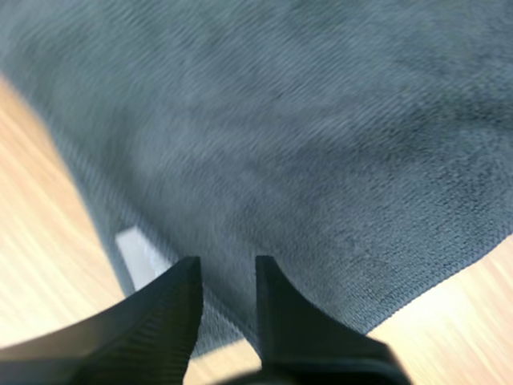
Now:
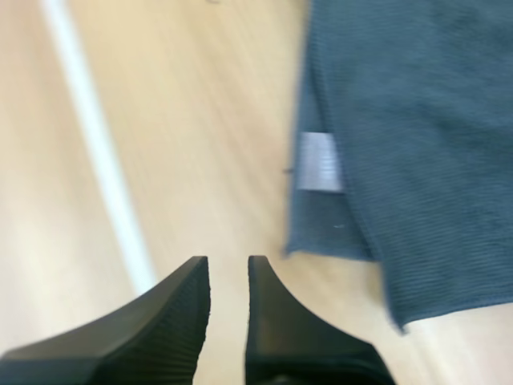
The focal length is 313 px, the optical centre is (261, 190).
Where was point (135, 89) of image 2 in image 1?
out of view
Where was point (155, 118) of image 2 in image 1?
out of view
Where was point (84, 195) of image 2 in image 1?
out of view
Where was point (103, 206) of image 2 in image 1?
out of view
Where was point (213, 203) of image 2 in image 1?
[42, 248]
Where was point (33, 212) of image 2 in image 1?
out of view
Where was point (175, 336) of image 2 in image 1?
on the gripper
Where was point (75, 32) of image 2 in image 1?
out of view
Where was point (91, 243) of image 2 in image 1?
out of view
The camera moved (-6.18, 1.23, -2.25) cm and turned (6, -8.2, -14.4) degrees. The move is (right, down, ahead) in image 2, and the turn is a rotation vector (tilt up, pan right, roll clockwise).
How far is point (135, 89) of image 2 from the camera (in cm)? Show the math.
Match in image 1: out of view, so can't triangulate
Depth by eye ≈ 20.1 cm
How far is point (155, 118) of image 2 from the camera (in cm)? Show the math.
Match in image 1: out of view, so can't triangulate
Depth by eye ≈ 19.6 cm
